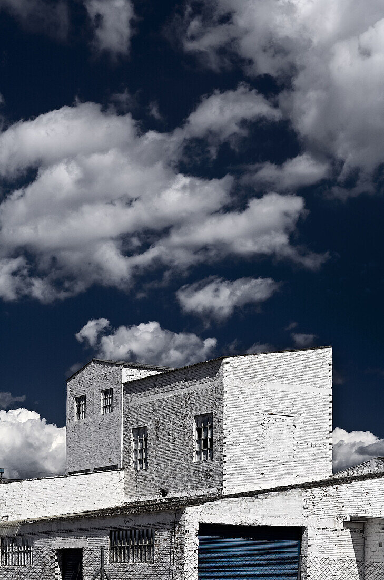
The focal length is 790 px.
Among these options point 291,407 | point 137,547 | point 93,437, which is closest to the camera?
point 137,547

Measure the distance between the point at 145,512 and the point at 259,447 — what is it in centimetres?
856

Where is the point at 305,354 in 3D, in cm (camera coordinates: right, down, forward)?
(518, 293, 3603)

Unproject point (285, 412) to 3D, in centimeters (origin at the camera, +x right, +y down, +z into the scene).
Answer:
(413, 540, 3491)

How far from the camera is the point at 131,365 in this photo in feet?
133

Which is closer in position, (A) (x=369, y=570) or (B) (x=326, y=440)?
(A) (x=369, y=570)

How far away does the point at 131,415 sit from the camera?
3931cm

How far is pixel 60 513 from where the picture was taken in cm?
3659

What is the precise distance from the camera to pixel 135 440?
127 ft

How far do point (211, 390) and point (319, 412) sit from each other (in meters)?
5.23

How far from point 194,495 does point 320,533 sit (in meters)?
8.07

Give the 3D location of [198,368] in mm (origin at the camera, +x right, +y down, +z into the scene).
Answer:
(285, 3551, 35531)

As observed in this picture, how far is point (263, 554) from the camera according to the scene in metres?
26.6

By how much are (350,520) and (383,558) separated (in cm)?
163

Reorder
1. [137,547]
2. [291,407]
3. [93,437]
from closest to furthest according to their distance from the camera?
[137,547]
[291,407]
[93,437]

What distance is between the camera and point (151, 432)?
37656mm

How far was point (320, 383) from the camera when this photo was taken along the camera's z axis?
36156mm

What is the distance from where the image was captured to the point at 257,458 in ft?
111

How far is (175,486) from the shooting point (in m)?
35.5

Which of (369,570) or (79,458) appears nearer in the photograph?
(369,570)

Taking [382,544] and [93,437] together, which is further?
[93,437]

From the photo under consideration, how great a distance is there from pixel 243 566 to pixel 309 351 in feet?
40.7

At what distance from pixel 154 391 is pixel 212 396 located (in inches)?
178
